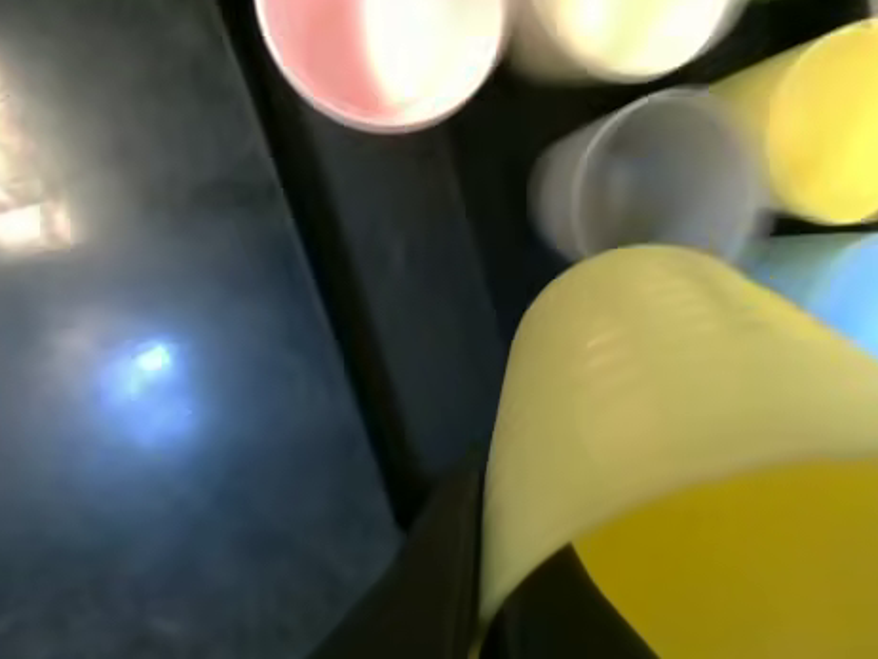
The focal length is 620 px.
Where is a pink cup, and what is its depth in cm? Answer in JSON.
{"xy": [381, 42], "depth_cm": 20.9}
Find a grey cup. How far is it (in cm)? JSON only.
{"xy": [647, 173], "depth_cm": 25.7}
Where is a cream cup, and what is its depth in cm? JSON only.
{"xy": [618, 16], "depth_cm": 21.9}
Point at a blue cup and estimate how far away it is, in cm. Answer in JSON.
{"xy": [875, 299], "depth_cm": 26.6}
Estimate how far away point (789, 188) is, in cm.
24.9
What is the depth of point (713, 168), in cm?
23.9
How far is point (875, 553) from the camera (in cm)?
11.2
